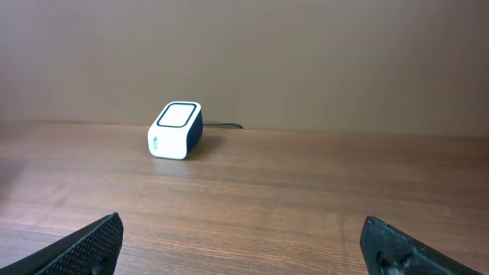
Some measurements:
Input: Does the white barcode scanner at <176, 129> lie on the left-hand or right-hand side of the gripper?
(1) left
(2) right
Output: 1
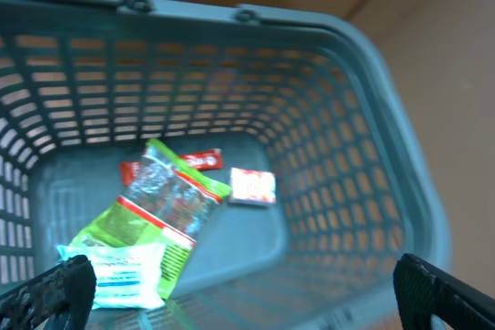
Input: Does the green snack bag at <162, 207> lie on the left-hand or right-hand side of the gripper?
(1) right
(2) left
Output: 2
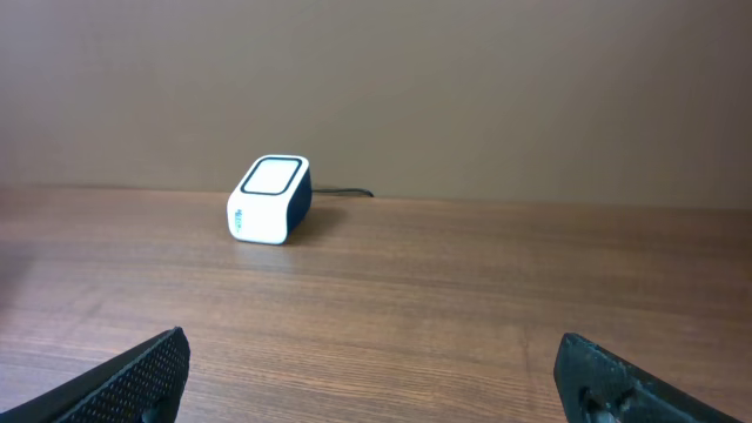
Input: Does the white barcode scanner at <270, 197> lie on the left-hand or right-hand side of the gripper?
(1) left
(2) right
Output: 1
